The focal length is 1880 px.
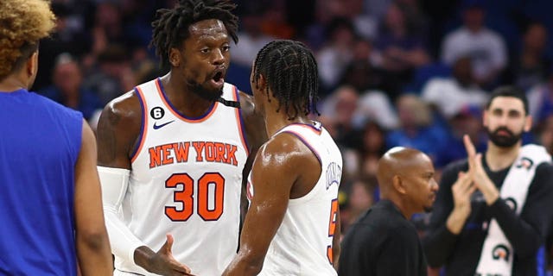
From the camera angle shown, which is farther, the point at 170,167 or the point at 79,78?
the point at 79,78

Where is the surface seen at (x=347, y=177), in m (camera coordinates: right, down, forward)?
(0.73, 0.40, 19.31)

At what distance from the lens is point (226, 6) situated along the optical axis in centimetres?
970

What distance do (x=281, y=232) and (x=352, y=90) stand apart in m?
14.3

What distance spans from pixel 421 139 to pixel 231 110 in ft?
37.4

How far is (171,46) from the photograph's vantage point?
9.54m

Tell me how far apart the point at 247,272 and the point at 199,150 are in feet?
5.66

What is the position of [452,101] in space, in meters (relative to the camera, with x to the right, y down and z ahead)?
(2.14, -0.45, 22.81)

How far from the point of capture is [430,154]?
20.6 metres

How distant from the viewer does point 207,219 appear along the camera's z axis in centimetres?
940

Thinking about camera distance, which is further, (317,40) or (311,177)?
(317,40)

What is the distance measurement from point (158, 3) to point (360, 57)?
2.72 metres

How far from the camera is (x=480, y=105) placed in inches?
896

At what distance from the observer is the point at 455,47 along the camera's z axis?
79.5ft

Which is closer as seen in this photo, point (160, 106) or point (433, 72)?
point (160, 106)

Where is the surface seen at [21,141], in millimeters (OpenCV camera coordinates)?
(-874, 13, 6422)

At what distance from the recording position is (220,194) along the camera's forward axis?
9469 millimetres

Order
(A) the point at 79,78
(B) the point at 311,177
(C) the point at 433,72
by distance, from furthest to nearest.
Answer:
(C) the point at 433,72, (A) the point at 79,78, (B) the point at 311,177

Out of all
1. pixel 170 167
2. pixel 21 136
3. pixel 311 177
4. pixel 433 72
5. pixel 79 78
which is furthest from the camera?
pixel 433 72

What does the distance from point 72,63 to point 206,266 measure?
10199mm

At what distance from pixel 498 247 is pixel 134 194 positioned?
3.95 meters

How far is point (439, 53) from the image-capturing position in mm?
25547

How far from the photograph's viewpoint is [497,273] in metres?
12.6
